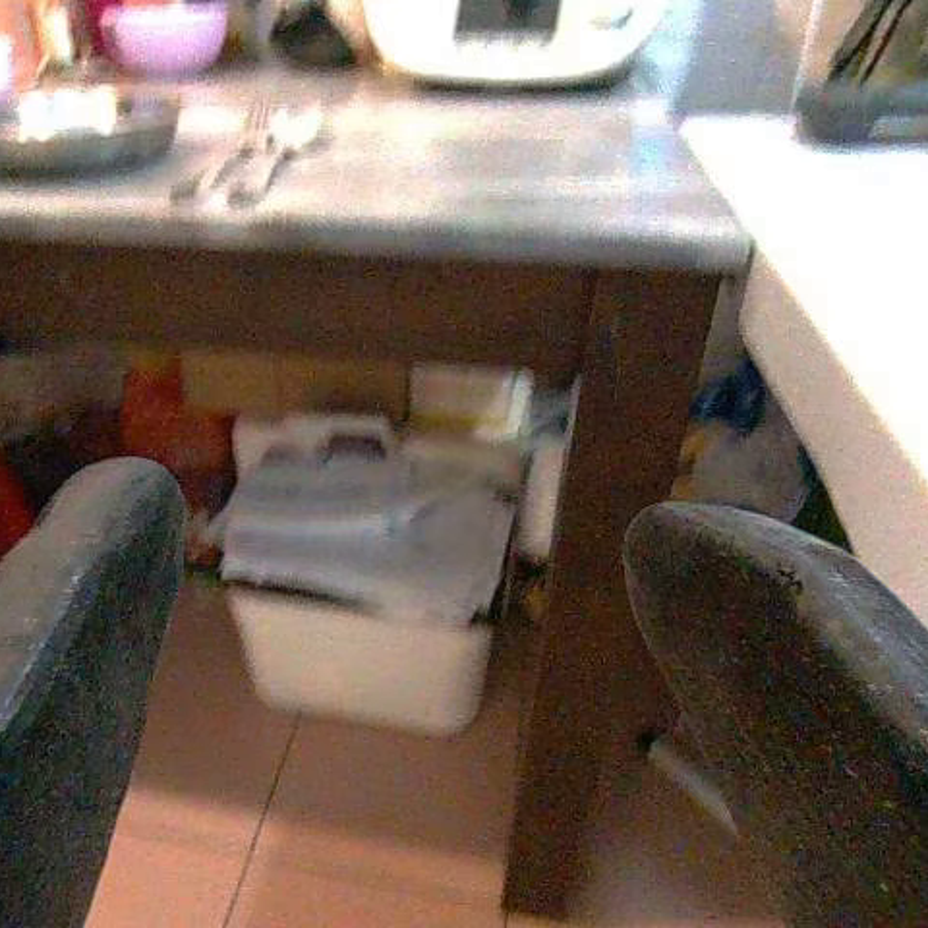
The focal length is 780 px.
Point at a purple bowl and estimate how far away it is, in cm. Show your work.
Pixel: (173, 39)
Edge pixels: (108, 43), (226, 37)
Apparent size = √((226 - 108)² + (43 - 37)²) = 118 px
Physical size ≈ 12.9 cm
Depth = focal length · physical size / apparent size = 780 · 12.9 / 118 = 85.3 cm
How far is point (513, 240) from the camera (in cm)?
38.1
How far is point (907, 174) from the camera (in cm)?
46.3
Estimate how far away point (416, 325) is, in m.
0.431
